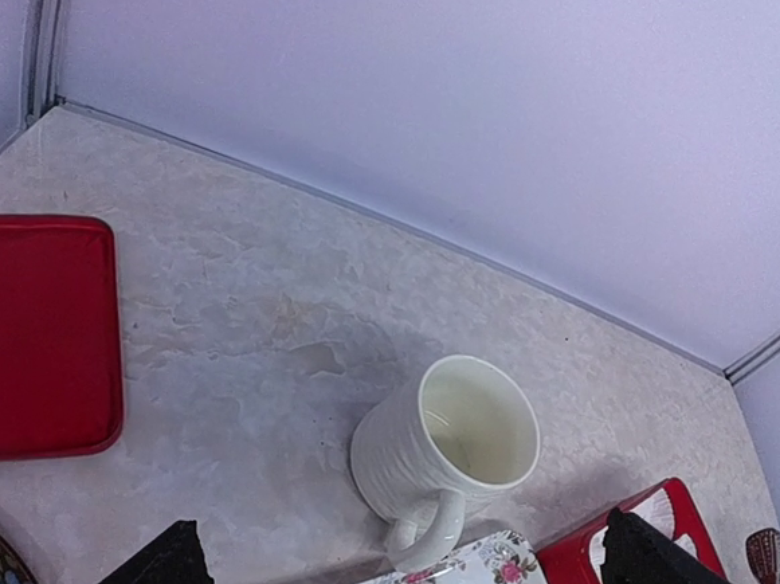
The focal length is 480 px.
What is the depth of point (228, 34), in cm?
35.7
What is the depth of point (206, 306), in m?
0.326
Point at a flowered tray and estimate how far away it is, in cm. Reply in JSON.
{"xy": [494, 581], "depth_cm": 29.5}
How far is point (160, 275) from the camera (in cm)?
32.1
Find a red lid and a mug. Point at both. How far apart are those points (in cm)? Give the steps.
Red lid: pixel (43, 324), depth ≈ 24.8 cm
Mug: pixel (449, 475), depth ≈ 24.1 cm
Offset across the image ≈ 26.9 cm
Depth offset = 24.8 − 24.1 = 0.7 cm
Distance = √(offset across the image² + depth offset²) = √(26.9² + 0.7²) = 26.9 cm
